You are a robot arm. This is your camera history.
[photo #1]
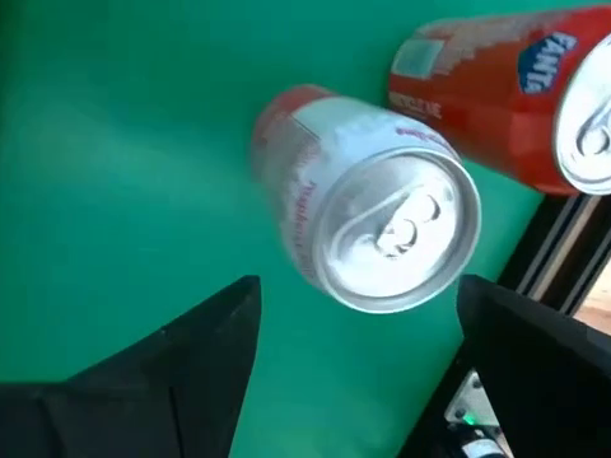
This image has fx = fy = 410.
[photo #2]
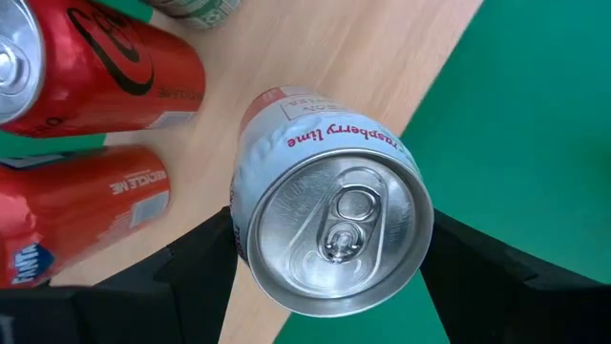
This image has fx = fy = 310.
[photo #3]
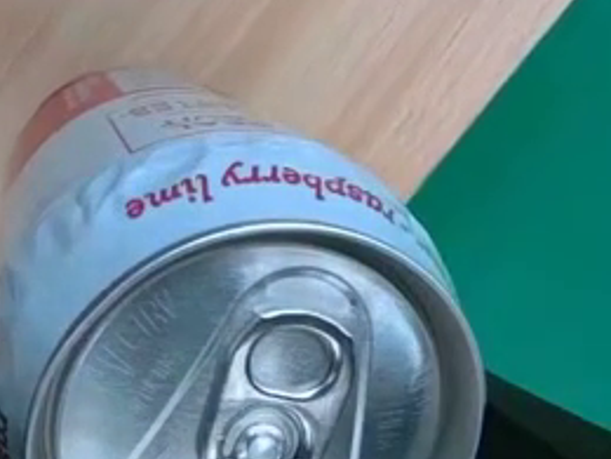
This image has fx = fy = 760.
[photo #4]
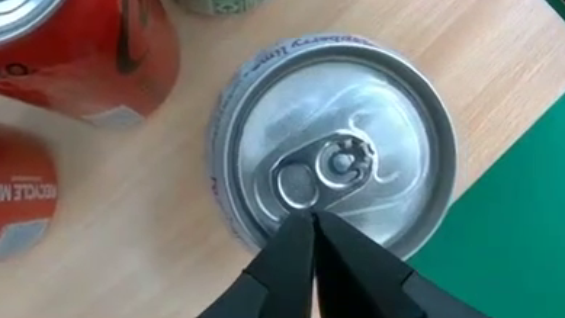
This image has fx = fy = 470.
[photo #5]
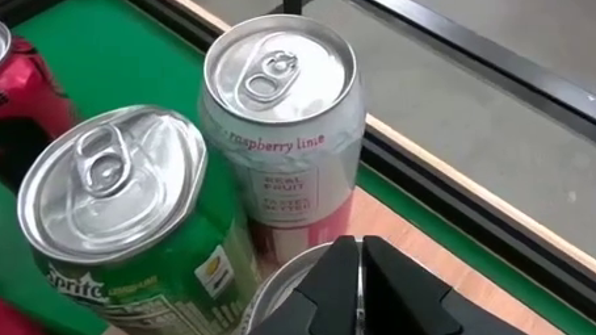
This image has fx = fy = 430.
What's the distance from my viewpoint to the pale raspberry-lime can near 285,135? approx. 14.3 centimetres
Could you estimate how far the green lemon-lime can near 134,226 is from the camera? approx. 12.0 centimetres
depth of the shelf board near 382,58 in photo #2 approx. 20.3 centimetres
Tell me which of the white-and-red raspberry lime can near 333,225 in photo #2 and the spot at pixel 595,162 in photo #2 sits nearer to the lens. the white-and-red raspberry lime can near 333,225 in photo #2
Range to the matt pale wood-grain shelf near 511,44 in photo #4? approx. 24.2 centimetres
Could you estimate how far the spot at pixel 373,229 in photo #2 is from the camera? approx. 9.1 centimetres
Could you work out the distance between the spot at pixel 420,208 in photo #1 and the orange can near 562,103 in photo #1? approx. 5.6 centimetres
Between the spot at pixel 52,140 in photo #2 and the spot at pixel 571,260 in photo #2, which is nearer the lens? the spot at pixel 571,260 in photo #2
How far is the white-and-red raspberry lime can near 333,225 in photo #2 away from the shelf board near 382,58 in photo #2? approx. 15.2 centimetres
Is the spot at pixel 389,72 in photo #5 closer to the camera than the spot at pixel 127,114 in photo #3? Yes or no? no
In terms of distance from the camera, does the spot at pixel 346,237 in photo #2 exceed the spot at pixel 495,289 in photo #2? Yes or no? yes
